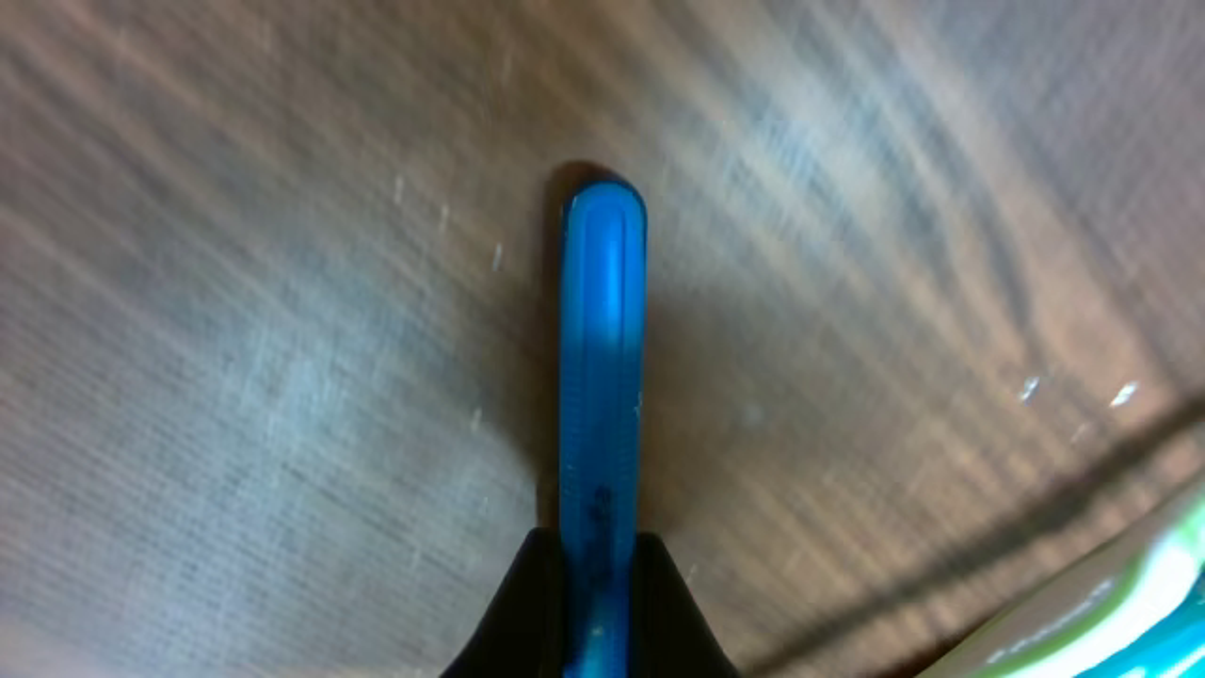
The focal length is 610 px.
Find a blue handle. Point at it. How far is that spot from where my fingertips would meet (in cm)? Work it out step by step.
Where the fingertips would meet: pixel (599, 557), depth ~ 9.5 cm
Blue handle: pixel (605, 217), depth ~ 7.7 cm
Ahead = object depth - fingertip depth = 7.7 - 9.5 = -1.8 cm
Right of the fingertips ~ 0.1 cm
Down from the fingertips ~ -4.9 cm
Distance = sqrt(ahead**2 + right**2 + down**2) = sqrt((-1.8)**2 + 0.1**2 + (-4.9)**2) = 5.2 cm
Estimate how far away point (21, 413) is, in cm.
8.8
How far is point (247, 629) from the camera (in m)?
0.106
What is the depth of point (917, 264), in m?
0.085
